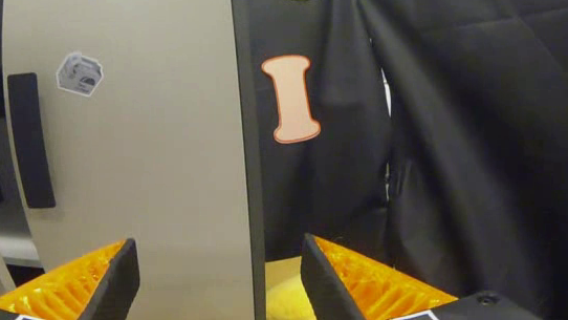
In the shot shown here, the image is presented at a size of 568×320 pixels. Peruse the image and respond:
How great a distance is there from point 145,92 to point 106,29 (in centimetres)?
8.0

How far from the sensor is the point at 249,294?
399 mm

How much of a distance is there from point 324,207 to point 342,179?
12.3 cm

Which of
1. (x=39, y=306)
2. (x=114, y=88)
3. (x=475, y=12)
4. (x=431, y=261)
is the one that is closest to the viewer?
(x=39, y=306)

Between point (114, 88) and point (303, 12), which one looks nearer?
point (114, 88)

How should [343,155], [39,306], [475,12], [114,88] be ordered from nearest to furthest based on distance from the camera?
[39,306] → [114,88] → [475,12] → [343,155]

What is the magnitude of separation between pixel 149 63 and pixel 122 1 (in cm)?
7.7

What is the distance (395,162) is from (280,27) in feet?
2.185

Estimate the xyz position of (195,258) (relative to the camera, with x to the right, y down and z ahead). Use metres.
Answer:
(-0.093, 0.128, 0.355)

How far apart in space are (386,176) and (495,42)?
0.641 meters

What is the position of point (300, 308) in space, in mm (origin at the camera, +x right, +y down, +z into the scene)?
(46, 343, 624)

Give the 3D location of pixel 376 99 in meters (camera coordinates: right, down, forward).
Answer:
(0.335, -0.231, 1.145)

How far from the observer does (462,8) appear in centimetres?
75.3

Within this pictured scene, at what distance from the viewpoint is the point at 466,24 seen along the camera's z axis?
0.758 metres

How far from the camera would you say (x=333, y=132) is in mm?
1141

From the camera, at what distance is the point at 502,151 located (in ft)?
2.508

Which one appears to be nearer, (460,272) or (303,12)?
(460,272)

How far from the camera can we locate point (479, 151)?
32.96 inches

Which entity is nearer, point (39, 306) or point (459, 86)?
point (39, 306)

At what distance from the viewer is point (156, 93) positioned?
29.4 cm

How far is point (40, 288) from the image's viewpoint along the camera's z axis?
0.088 meters

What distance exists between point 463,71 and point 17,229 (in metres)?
1.077

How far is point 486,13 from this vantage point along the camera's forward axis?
690mm
